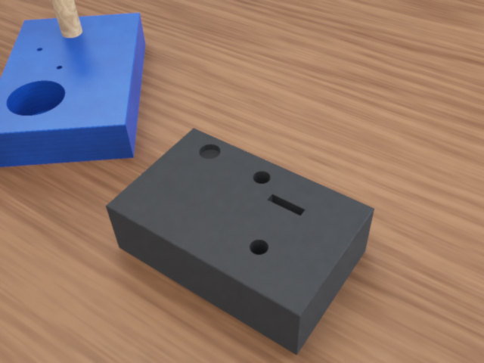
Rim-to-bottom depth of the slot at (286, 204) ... 0.3 inches
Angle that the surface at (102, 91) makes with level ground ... 0 degrees
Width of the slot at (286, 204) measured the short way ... 0.2 inches
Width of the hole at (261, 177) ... 0.4 inches
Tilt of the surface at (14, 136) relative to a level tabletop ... 88 degrees
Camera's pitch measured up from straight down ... 44 degrees
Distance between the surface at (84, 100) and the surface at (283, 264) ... 7.7 inches
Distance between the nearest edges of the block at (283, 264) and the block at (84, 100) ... 1.8 inches
